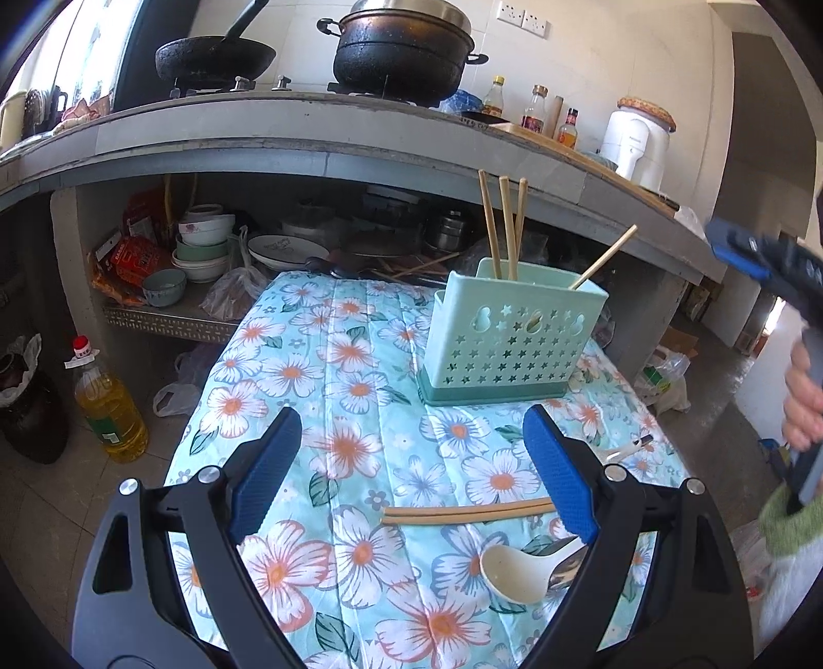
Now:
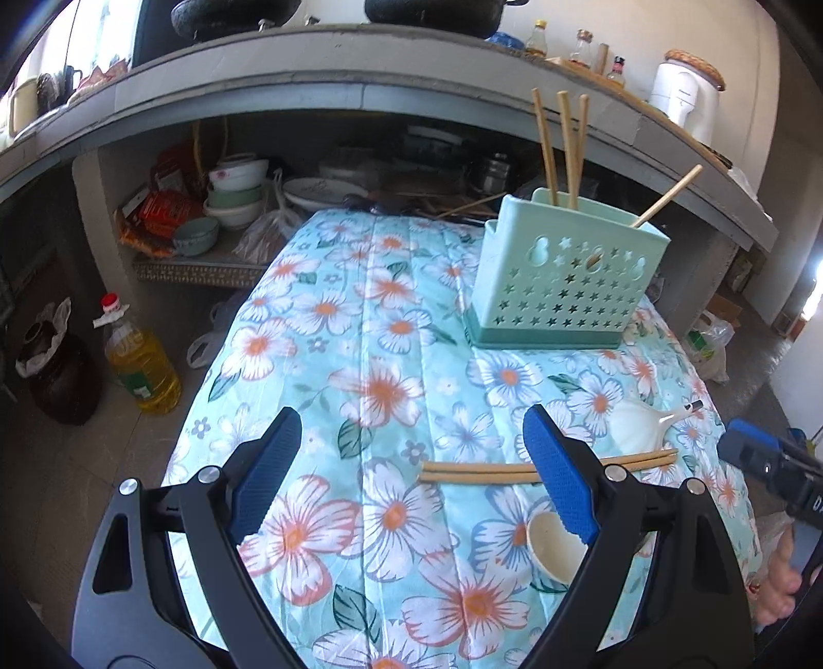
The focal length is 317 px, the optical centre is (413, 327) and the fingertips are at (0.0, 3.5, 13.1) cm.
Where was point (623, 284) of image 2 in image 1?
[564, 340]
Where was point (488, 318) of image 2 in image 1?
[438, 380]
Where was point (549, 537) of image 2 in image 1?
[503, 566]
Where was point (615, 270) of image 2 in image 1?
[556, 328]
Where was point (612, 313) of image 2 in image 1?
[555, 366]
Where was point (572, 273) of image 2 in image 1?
[514, 335]
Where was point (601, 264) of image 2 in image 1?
[541, 325]
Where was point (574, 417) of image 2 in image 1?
[520, 463]
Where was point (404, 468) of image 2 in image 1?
[368, 513]
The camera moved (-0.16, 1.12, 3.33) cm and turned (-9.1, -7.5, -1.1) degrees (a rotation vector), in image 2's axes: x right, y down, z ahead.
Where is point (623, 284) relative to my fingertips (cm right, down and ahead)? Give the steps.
Same point in image 1: (564, 340)
Lens distortion: too large to triangulate
Depth: about 26.0 cm
Right of the camera: about 20.7 cm
Down from the camera: about -4.2 cm
From the fingertips = (right, down, depth) - fingertips = (20.7, -4.2, 26.0) - (0.0, 3.5, 13.1) = (20.7, -7.7, 12.9) cm
Is that point where the fingertips would close? no
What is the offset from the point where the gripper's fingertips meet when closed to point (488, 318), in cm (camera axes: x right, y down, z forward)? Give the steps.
Same point in image 1: (438, 380)
Lens distortion: too large to triangulate
Depth: about 27.7 cm
Right of the camera = (x - centre x) * depth / focal length = (488 - 413) * 27.7 / 317 = 6.6 cm
Down from the camera = (y - centre y) * depth / focal length = (318 - 327) * 27.7 / 317 = -0.8 cm
From the fingertips = (right, down, depth) - fingertips = (6.6, -0.8, 27.7) - (0.0, 3.5, 13.1) = (6.6, -4.3, 14.6) cm
Is that point where the fingertips would close? no
